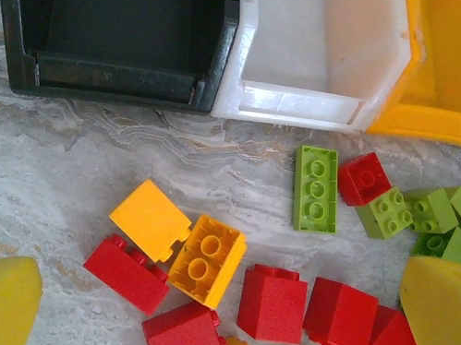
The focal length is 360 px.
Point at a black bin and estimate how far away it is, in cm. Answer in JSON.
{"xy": [121, 7], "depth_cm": 26.4}
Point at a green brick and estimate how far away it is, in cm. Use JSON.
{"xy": [316, 164], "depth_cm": 28.2}
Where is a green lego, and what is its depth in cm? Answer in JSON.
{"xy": [429, 205], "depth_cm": 27.9}
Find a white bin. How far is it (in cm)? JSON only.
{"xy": [320, 53], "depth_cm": 31.1}
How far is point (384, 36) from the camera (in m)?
0.255
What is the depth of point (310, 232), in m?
0.277
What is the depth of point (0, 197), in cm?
21.9
